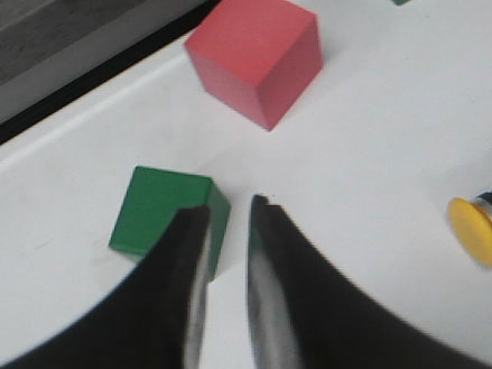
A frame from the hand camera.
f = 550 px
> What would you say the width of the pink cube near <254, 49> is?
About 80 mm.
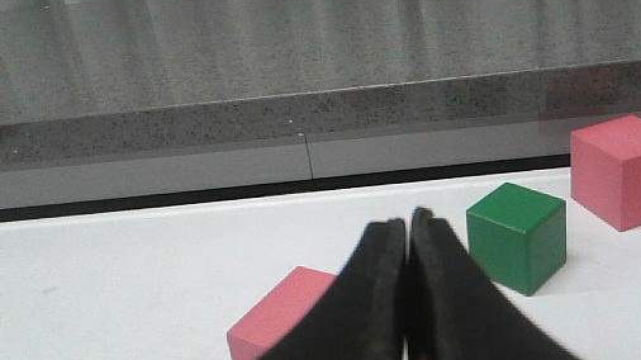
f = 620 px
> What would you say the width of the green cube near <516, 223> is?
About 65 mm.
